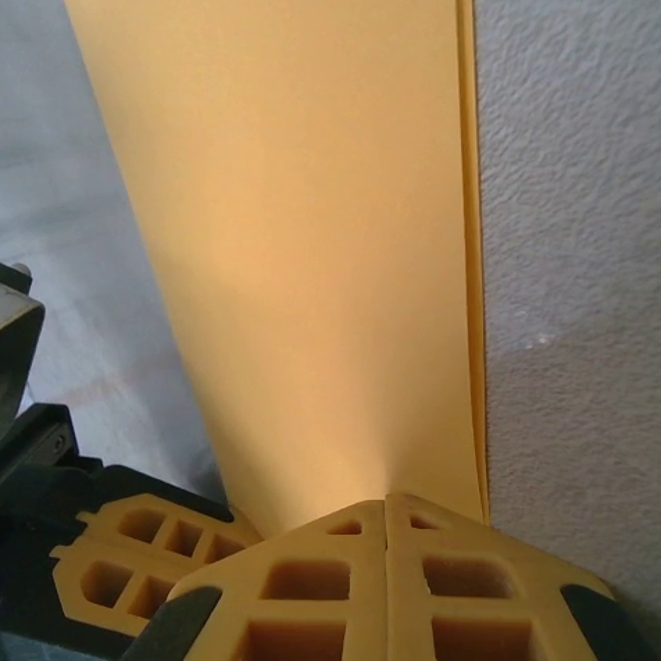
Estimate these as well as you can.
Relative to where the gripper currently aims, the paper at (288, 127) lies 0.015 meters to the left and 0.063 meters up.
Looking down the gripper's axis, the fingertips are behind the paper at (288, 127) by 0.009 meters.
